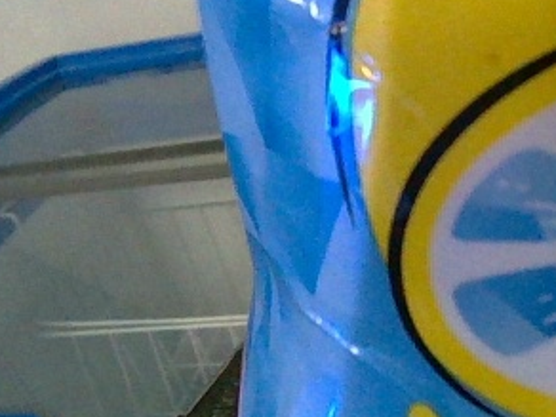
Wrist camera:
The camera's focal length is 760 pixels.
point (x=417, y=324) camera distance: 62 millimeters
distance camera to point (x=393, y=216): 61 millimeters
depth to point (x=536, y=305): 59 millimeters
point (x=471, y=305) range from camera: 60 millimeters
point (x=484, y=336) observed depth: 60 millimeters
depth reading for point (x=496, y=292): 59 millimeters
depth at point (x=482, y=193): 58 millimeters
